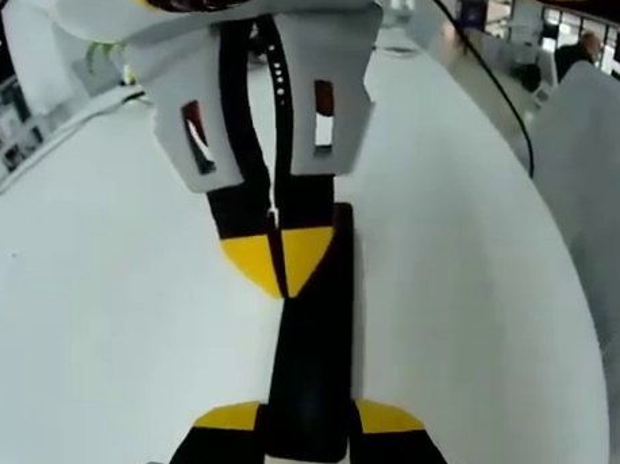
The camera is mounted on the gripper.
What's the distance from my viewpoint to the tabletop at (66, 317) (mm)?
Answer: approx. 164 mm
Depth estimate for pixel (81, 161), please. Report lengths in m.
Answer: approx. 0.370 m
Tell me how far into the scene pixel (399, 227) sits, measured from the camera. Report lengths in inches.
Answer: approx. 7.8 in
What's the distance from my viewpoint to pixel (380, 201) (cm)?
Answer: approx. 21.9 cm
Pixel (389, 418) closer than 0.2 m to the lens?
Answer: yes
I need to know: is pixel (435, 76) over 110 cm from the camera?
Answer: no
